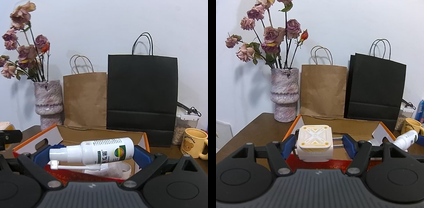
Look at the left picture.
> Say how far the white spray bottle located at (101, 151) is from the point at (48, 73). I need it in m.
Best guess: 0.609 m.
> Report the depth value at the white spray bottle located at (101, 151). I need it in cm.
I'd say 12.2 cm.
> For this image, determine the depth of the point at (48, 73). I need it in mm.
Depth: 617 mm.
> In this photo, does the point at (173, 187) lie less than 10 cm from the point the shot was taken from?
Yep
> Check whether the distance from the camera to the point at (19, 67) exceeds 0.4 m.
Yep
